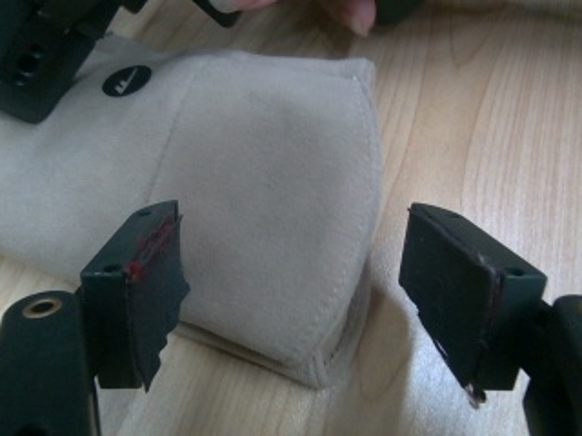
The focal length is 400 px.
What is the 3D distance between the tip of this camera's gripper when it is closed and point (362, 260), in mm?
21

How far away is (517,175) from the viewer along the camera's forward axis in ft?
0.444

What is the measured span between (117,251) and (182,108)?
61mm

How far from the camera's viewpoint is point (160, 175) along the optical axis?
95 mm

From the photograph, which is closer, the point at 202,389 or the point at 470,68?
the point at 202,389

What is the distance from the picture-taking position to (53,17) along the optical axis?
94 millimetres

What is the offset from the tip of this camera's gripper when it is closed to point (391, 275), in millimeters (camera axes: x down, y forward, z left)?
(9, 2, -29)

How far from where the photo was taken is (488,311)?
70mm

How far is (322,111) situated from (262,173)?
26 mm

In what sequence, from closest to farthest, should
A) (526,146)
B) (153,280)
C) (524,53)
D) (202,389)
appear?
(153,280) → (202,389) → (526,146) → (524,53)

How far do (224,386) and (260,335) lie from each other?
0.017 metres

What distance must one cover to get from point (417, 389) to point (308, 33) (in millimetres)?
138

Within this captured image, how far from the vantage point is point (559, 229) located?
126 millimetres

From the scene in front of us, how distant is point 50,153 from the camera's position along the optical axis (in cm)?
11.2

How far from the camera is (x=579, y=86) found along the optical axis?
0.156m

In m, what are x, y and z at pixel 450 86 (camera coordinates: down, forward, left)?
(-0.050, 0.154, -0.059)

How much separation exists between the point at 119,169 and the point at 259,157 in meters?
0.038

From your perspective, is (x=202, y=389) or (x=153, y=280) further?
(x=202, y=389)

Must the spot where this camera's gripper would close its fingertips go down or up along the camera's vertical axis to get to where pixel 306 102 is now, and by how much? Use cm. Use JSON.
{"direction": "up", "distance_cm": 4.1}

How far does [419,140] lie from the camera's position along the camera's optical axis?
14.1 cm

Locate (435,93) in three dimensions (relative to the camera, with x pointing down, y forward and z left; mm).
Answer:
(-46, 152, -53)

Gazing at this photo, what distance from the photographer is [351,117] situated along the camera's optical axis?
0.115 metres

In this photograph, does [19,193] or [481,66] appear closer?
[19,193]

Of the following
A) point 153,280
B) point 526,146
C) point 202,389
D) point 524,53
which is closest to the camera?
point 153,280

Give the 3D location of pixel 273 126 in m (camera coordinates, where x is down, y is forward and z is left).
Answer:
(-0.026, 0.113, 0.005)

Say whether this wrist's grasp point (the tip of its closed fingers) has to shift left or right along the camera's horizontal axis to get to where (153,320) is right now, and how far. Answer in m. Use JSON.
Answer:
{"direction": "left", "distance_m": 0.025}

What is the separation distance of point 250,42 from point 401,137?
0.074 meters
